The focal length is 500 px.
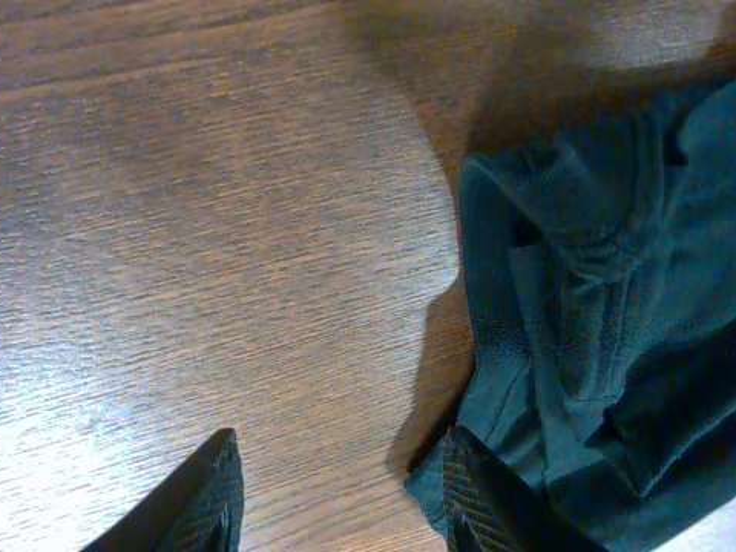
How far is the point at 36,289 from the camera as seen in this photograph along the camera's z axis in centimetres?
12.1

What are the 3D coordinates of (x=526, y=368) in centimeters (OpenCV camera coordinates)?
(4.9, 2.9, 15.6)

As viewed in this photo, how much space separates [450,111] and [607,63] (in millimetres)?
44

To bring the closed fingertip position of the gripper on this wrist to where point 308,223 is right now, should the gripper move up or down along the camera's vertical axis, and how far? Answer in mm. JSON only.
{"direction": "up", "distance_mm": 48}

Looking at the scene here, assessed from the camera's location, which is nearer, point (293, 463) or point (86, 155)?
point (86, 155)

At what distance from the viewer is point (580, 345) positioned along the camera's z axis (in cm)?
13.3

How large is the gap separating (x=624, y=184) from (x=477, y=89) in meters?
0.044

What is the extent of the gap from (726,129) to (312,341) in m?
0.125

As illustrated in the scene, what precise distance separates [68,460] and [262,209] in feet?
0.324

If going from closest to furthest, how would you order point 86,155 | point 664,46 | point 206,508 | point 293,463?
1. point 206,508
2. point 86,155
3. point 664,46
4. point 293,463

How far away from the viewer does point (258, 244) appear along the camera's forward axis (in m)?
0.131

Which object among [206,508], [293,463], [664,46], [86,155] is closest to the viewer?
[206,508]

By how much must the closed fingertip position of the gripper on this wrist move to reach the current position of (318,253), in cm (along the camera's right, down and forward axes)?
(-0.9, -4.0, 4.1)

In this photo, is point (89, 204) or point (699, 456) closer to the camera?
point (89, 204)

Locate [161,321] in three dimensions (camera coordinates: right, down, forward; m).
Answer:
(-0.056, 0.012, 0.133)

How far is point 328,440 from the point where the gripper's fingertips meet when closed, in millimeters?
75

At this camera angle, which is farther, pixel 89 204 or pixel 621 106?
pixel 621 106

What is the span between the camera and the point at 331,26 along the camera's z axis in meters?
0.113

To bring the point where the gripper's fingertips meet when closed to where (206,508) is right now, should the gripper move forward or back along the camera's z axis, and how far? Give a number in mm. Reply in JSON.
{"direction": "back", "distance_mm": 25}

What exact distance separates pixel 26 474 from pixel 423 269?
13.4cm

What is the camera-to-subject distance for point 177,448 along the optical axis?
0.502ft

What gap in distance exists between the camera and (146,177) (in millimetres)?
117

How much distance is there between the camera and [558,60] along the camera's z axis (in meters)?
0.129

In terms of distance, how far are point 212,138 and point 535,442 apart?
0.146 meters

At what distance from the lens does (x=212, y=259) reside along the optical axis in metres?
0.130

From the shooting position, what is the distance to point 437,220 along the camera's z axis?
14.0 centimetres

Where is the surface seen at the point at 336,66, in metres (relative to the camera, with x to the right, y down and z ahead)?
(-0.008, -0.049, 0.117)
